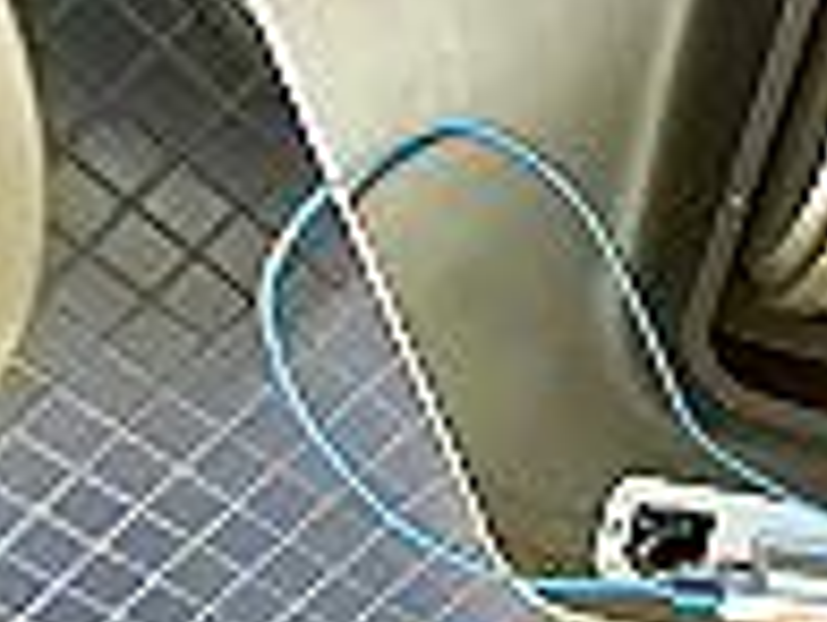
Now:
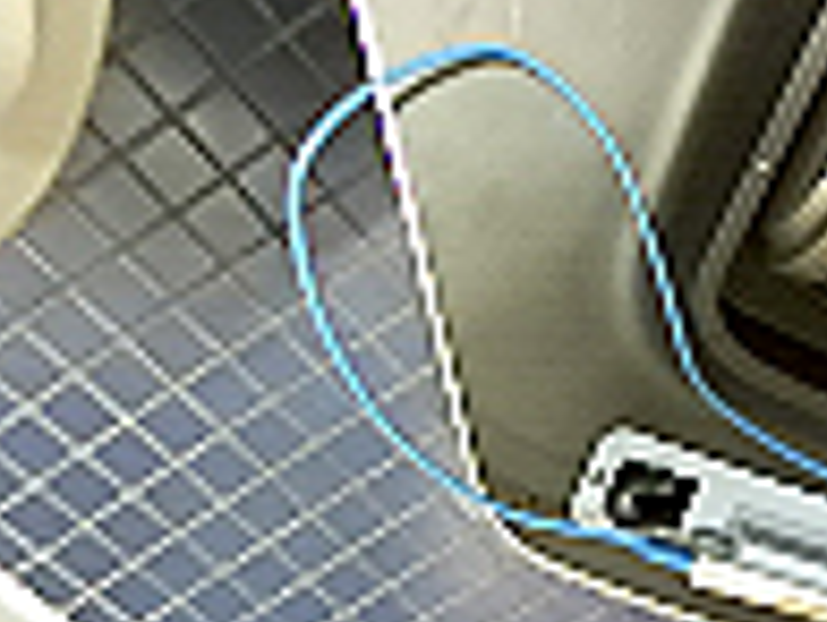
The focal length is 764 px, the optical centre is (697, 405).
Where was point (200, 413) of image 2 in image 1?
[209, 490]
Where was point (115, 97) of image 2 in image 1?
[71, 193]
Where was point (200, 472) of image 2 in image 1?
[220, 548]
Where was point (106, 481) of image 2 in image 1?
[130, 570]
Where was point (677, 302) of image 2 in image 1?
[667, 357]
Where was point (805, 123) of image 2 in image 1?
[772, 156]
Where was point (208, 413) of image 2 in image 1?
[217, 489]
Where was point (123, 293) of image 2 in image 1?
[112, 385]
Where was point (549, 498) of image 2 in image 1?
[568, 556]
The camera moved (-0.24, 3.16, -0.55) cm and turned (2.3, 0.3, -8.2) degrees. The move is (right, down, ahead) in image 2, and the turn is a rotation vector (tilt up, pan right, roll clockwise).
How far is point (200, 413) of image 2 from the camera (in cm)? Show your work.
In image 1: (209, 490)
Lens distortion: small
Without the rotation = (209, 490) rotated by (-2.3, -0.3, 8.2) degrees = (192, 450)
Shift in y = 450 − 413 = 37 px
Pixels from centre = 450 − 405 = 45 px
Depth = (focal length × move down − pixels from centre × move ahead) ÷ shift = (764 × 3.16 − 45 × (-0.55)) ÷ 37 = (2414.24 − (-24.75)) ÷ 37 = 2438.99 ÷ 37 = 65.9 cm
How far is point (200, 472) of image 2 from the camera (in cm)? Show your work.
In image 1: (220, 548)
Lens distortion: small
Without the rotation = (220, 548) rotated by (-2.3, -0.3, 8.2) degrees = (193, 510)
Shift in y = 510 − 472 = 38 px
Pixels from centre = 510 − 405 = 105 px
Depth = (focal length × move down − pixels from centre × move ahead) ÷ shift = (764 × 3.16 − 105 × (-0.55)) ÷ 38 = (2414.24 − (-57.75)) ÷ 38 = 2471.99 ÷ 38 = 65.1 cm
